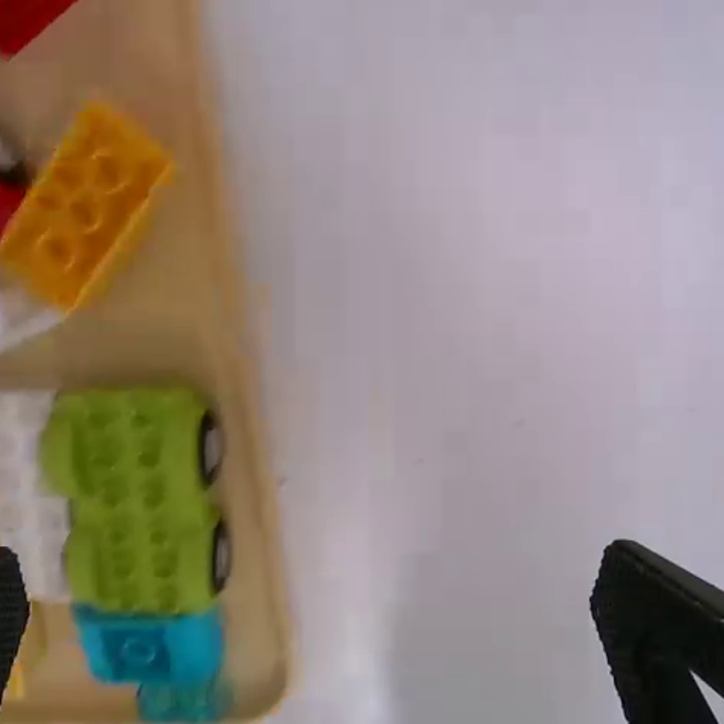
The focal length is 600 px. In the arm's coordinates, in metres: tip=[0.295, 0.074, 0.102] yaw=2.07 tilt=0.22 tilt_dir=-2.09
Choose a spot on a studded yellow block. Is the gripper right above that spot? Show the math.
Studded yellow block: pixel (84, 204)
Spot straight below the gripper: (351, 359)
Offset right in the picture ≈ -0.082 m
Offset up in the picture ≈ 0.056 m
Picture right, in the arm's axes = (cos(yaw), sin(yaw)) = (cos(2.07), sin(2.07)) = (-0.479, 0.878)
Picture up, in the arm's axes = (-sin(yaw), cos(yaw)) = (-0.878, -0.479)
Move = offset right × picture right + offset up × picture up = -0.082 × (-0.479, 0.878) + 0.056 × (-0.878, -0.479) = (-0.010, -0.099) m
Goal = tip + move = (0.295, 0.074) + (-0.010, -0.099) = (0.285, -0.025) m
Length of the move = √((-0.010)² + (-0.099)²) = 0.100 m
Lined up (within 0.02 m)? 0.100 ≥ 0.02, so no
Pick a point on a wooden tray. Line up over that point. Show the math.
Wooden tray: pixel (260, 571)
Spot straight below the gripper: (351, 359)
Offset right in the picture ≈ -0.037 m
Offset up in the picture ≈ -0.095 m
Picture right, in the arm's axes = (cos(yaw), sin(yaw)) = (cos(2.07), sin(2.07)) = (-0.479, 0.878)
Picture up, in the arm's axes = (-sin(yaw), cos(yaw)) = (-0.878, -0.479)
Move = offset right × picture right + offset up × picture up = -0.037 × (-0.479, 0.878) + (-0.095) × (-0.878, -0.479) = (0.101, 0.013) m
Goal = tip + move = (0.295, 0.074) + (0.101, 0.013) = (0.396, 0.087) m
Length of the move = √(0.101² + 0.013²) = 0.102 m
Lined up already (within 0.02 m)? 0.102 ≥ 0.02, so no
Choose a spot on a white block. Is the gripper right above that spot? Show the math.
White block: pixel (28, 485)
Spot straight below the gripper: (351, 359)
Offset right in the picture ≈ -0.127 m
Offset up in the picture ≈ -0.051 m
Picture right, in the arm's axes = (cos(yaw), sin(yaw)) = (cos(2.07), sin(2.07)) = (-0.479, 0.878)
Picture up, in the arm's axes = (-sin(yaw), cos(yaw)) = (-0.878, -0.479)
Move = offset right × picture right + offset up × picture up = -0.127 × (-0.479, 0.878) + (-0.051) × (-0.878, -0.479) = (0.106, -0.087) m
Goal = tip + move = (0.295, 0.074) + (0.106, -0.087) = (0.401, -0.013) m
Length of the move = √(0.106² + (-0.087)²) = 0.137 m
Lined up (within 0.02 m)? 0.137 ≥ 0.02, so no
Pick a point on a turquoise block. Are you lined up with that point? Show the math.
Turquoise block: pixel (155, 649)
Spot straight below the gripper: (351, 359)
Offset right in the picture ≈ -0.077 m
Offset up in the picture ≈ -0.118 m
Picture right, in the arm's axes = (cos(yaw), sin(yaw)) = (cos(2.07), sin(2.07)) = (-0.479, 0.878)
Picture up, in the arm's axes = (-sin(yaw), cos(yaw)) = (-0.878, -0.479)
Move = offset right × picture right + offset up × picture up = -0.077 × (-0.479, 0.878) + (-0.118) × (-0.878, -0.479) = (0.140, -0.011) m
Goal = tip + move = (0.295, 0.074) + (0.140, -0.011) = (0.435, 0.063) m
Length of the move = √(0.140² + (-0.011)²) = 0.140 m
Lined up (within 0.02 m)? 0.140 ≥ 0.02, so no
